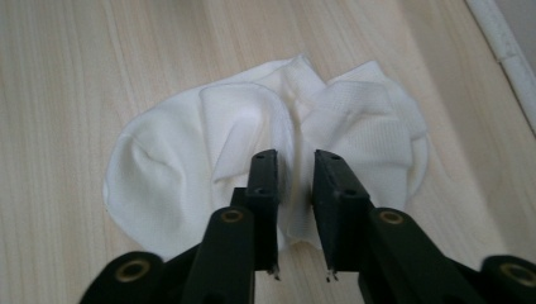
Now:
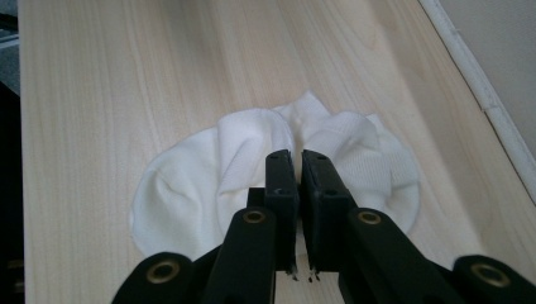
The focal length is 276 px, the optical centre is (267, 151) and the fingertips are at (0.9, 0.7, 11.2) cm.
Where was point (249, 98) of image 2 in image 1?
[234, 51]
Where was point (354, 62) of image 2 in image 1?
[352, 9]
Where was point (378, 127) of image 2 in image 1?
[378, 75]
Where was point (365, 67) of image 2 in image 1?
[365, 14]
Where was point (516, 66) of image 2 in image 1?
out of view
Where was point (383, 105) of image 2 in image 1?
[384, 57]
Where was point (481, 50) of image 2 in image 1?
out of view
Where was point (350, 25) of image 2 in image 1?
out of view
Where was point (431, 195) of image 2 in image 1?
[434, 155]
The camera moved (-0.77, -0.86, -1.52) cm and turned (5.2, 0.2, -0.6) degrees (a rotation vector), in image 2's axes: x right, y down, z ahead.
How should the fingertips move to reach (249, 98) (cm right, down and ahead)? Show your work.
Match in image 1: (234, 51)
Lens distortion: small
Corrected for the turn = (234, 51) rotated by (-5.2, -0.2, 0.6) degrees = (235, 78)
Parallax in y = 78 - 98 = -20 px
Pixels from centre = 78 - 151 = -73 px
Depth = (focal length × move down - pixels from centre × move ahead) / parallax = (276 × (-0.86) - (-73) × (-1.52)) / (-20) = (-237.36 - 110.96) / (-20) = -348.32 / (-20) = 17.4 cm
Right of the camera = (x - centre x) × depth / focal length = (249 - 267) × 17.4 / 276 = -1.1 cm
Down from the camera = (y - centre y) × depth / focal length = (98 - 151) × 17.4 / 276 = -3.3 cm
From the fingertips = (right, down, depth) - fingertips = (-1.1, -3.3, 17.4) - (0.9, 0.7, 11.2) = (-2.0, -4.0, 6.2) cm
Would closing now pinch that exact spot? no
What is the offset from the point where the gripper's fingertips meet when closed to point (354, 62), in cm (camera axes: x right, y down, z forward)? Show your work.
Match in image 1: (352, 9)
Lens distortion: small
Corrected for the turn = (352, 9) rotated by (-5.2, -0.2, 0.6) degrees = (349, 40)
Parallax in y = 40 - 62 = -22 px
Pixels from centre = 40 - 151 = -111 px
Depth = (focal length × move down - pixels from centre × move ahead) / parallax = (276 × (-0.86) - (-111) × (-1.52)) / (-22) = (-237.36 - 168.72) / (-22) = -406.08 / (-22) = 18.5 cm
Right of the camera = (x - centre x) × depth / focal length = (354 - 267) × 18.5 / 276 = 5.8 cm
Down from the camera = (y - centre y) × depth / focal length = (62 - 151) × 18.5 / 276 = -6.0 cm
From the fingertips = (right, down, depth) - fingertips = (5.8, -6.0, 18.5) - (0.9, 0.7, 11.2) = (4.9, -6.7, 7.3) cm
Would closing now pinch that exact spot? no
